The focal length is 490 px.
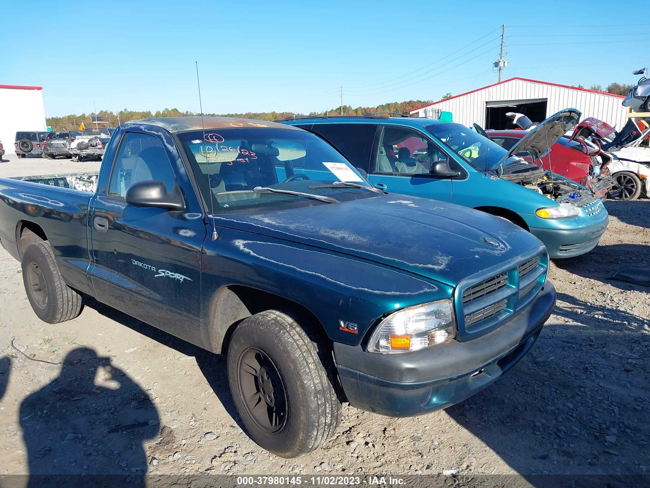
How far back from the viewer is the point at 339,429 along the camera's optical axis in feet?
10.1

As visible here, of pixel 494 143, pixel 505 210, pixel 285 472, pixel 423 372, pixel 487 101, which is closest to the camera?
pixel 423 372

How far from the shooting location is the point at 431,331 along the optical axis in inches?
90.1

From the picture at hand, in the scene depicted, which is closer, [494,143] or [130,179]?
[130,179]

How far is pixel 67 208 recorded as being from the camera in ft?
13.2

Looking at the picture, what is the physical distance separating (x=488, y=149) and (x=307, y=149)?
333 centimetres

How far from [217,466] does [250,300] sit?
0.95 meters

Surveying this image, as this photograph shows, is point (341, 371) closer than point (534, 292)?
Yes

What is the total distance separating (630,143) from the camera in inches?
438

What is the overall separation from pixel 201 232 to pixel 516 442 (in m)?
2.23

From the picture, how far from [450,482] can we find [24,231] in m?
4.52

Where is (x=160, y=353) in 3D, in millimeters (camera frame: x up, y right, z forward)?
(-921, -1381, 4090)

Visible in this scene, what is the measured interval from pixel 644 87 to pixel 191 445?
1359 centimetres

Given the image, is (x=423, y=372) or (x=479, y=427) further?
(x=479, y=427)

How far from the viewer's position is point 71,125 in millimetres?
58875

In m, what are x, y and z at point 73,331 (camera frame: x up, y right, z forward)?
(-0.81, -2.35, 4.55)

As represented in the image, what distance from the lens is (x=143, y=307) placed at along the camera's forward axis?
3408 mm

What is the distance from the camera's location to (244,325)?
8.79ft

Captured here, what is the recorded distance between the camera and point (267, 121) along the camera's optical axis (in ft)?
13.3

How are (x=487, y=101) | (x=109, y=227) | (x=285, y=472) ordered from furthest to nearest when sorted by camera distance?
(x=487, y=101)
(x=109, y=227)
(x=285, y=472)

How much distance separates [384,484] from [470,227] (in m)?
1.53

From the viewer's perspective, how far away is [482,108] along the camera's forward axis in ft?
92.6

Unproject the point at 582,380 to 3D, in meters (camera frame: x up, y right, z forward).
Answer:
(-0.97, 1.83, 3.46)
